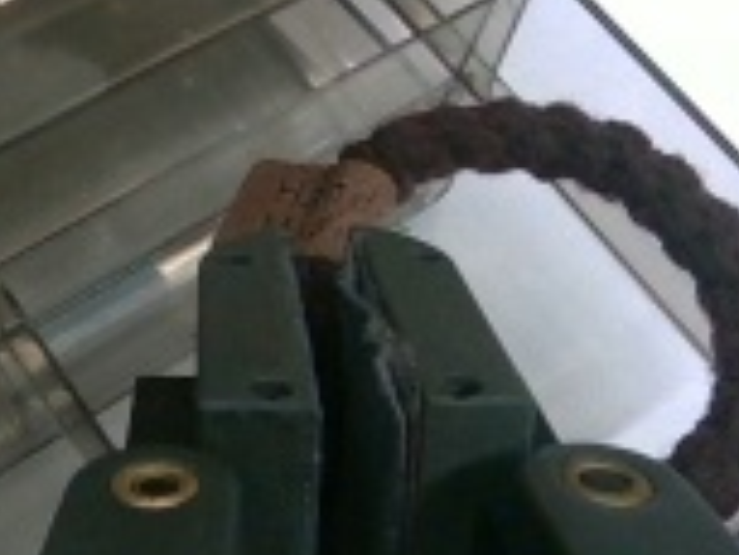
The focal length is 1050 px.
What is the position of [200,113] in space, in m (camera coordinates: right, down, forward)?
(-0.031, -0.030, 0.188)

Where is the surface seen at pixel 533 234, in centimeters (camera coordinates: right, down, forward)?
(2.8, -0.8, 19.0)

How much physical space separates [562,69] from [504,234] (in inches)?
1.58

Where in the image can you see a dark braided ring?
(644,253)

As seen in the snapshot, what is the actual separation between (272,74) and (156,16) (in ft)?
0.325

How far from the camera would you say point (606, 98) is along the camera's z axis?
0.680ft

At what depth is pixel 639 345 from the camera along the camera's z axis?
0.184 metres

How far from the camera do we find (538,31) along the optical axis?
21.2 centimetres

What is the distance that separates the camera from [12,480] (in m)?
0.152

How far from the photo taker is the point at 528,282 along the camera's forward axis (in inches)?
7.28

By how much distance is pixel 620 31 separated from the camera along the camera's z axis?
0.216 metres

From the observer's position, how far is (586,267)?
18.8cm

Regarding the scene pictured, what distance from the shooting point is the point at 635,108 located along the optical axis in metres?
0.207
